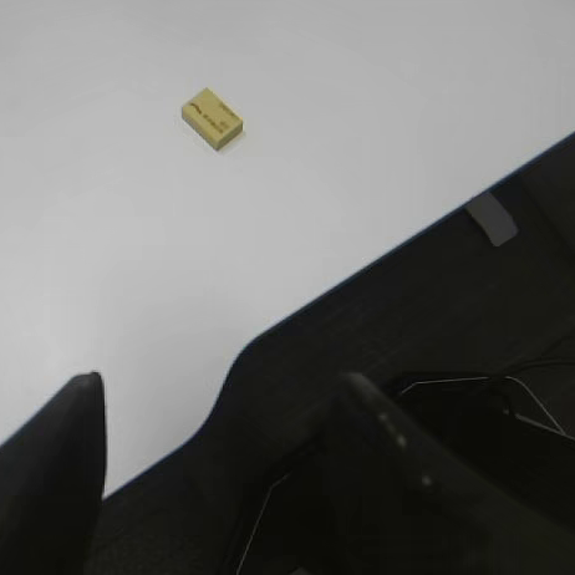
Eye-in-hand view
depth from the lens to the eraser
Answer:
approximately 0.352 m
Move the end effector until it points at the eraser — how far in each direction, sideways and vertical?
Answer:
0.002 m to the left, then 0.025 m up
